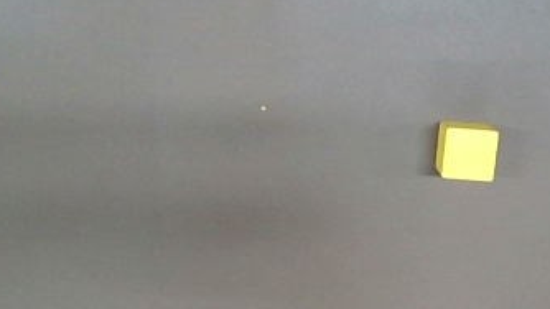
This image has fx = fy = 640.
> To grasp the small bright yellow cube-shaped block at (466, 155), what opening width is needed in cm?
5.6
